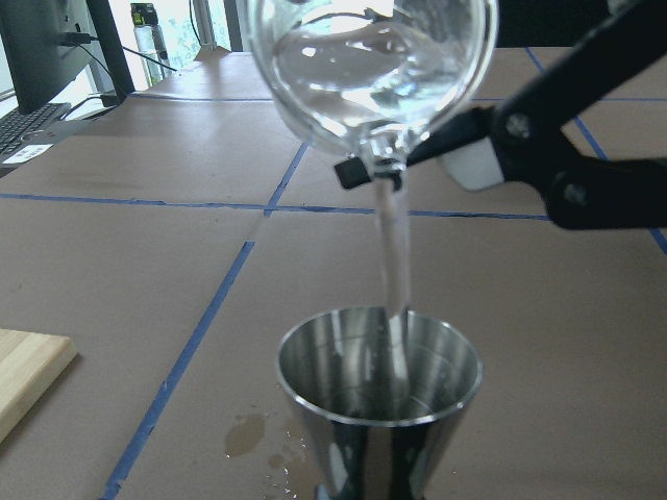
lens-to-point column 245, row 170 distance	0.65 metres
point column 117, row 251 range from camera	0.50 metres
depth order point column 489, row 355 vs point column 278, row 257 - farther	Point column 278, row 257
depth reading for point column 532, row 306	0.40 metres
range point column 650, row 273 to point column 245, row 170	0.48 metres
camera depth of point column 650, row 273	0.42 metres
